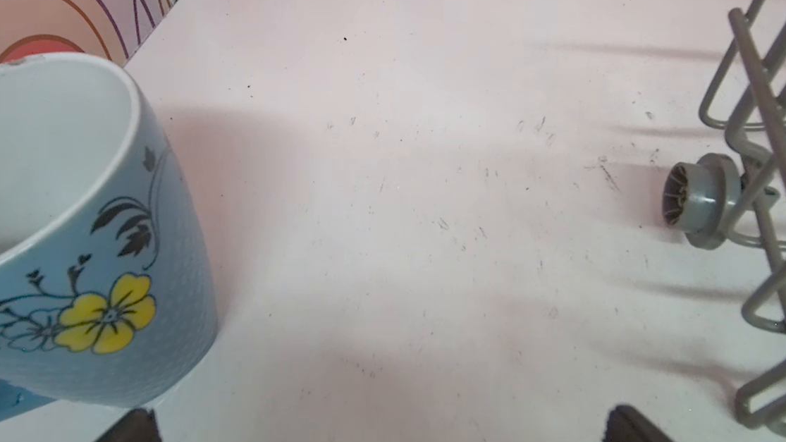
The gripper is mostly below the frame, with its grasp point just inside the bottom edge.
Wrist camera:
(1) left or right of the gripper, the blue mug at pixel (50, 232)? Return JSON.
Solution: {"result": "left"}
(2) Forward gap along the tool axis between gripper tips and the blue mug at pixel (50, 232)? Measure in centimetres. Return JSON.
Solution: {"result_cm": 2.7}
